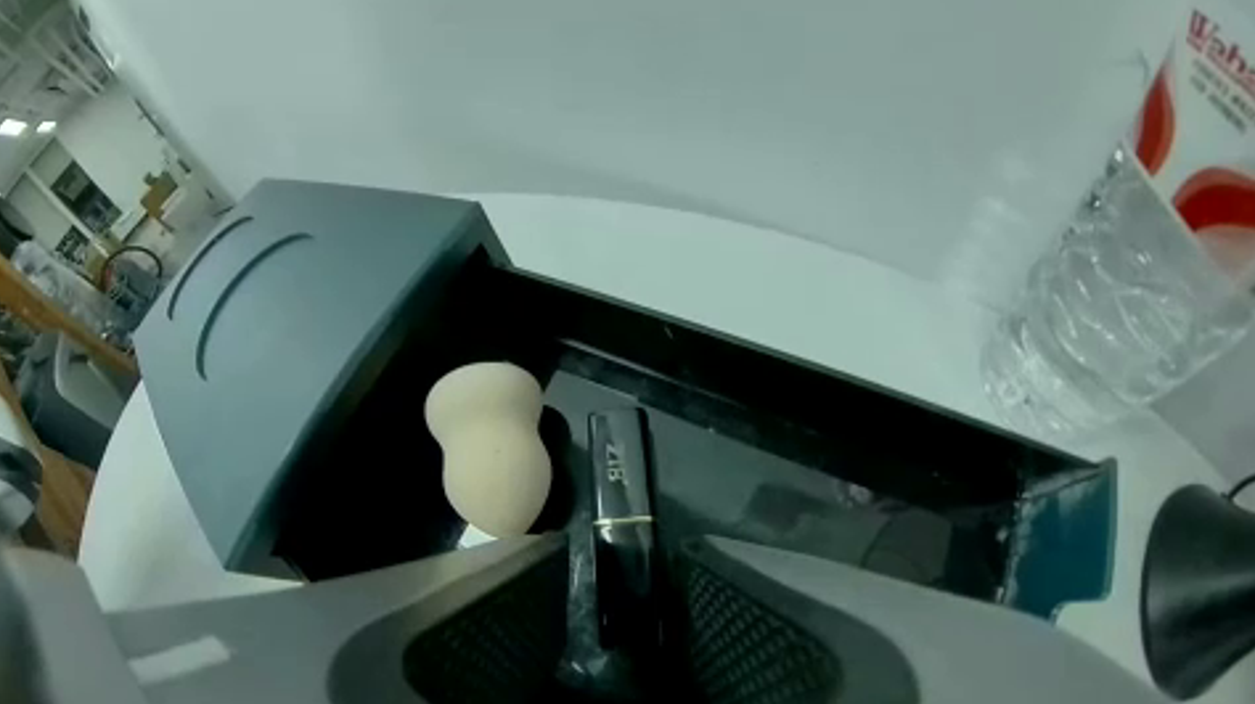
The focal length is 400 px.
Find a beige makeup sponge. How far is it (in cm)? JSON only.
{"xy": [493, 445], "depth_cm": 11.8}
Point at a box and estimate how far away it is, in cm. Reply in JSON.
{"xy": [848, 430], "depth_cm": 12.3}
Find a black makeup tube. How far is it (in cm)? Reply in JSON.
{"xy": [615, 483], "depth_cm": 12.5}
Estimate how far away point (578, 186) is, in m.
0.245
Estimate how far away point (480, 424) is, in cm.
12.0
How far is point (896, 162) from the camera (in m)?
0.133
